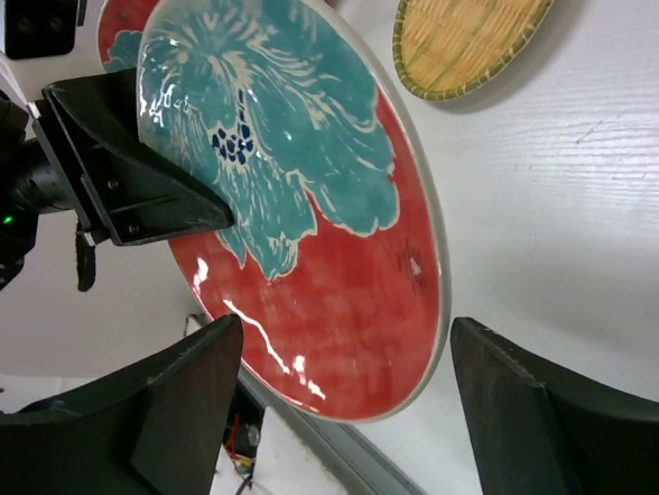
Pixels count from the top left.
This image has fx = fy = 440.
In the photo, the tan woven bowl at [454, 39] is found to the right of the gripper.
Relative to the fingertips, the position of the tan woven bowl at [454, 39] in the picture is higher.
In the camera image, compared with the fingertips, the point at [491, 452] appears lower.
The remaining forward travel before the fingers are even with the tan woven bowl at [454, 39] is 307 millimeters.
